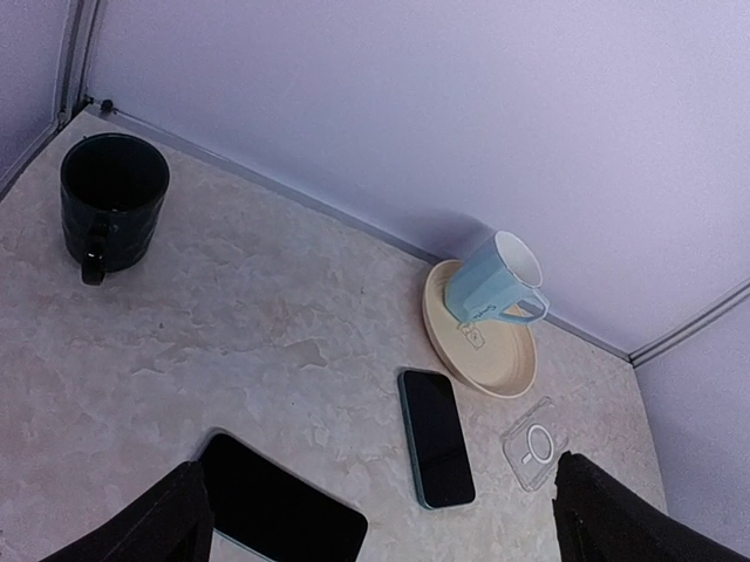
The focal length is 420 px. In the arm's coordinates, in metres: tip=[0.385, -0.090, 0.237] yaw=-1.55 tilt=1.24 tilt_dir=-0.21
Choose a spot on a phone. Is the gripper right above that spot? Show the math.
Phone: pixel (443, 482)
Where the gripper would land: (202, 531)
Offset right in the image ~ 0.216 m
Offset up in the image ~ 0.067 m
Image right, in the arm's axes = (cos(yaw), sin(yaw)) = (cos(-1.55), sin(-1.55)) = (0.021, -1.000)
Image up, in the arm's axes = (-sin(yaw), cos(yaw)) = (1.000, 0.021)
Move = offset right * image right + offset up * image up = 0.216 * (0.021, -1.000) + 0.067 * (1.000, 0.021) = (0.072, -0.215) m
New position = tip + move = (0.385, -0.090) + (0.072, -0.215) = (0.457, -0.305) m
Distance to move = sqrt(0.072**2 + (-0.215)**2) = 0.227 m
Lined up (within 0.02 m)? 0.227 >= 0.02, so no
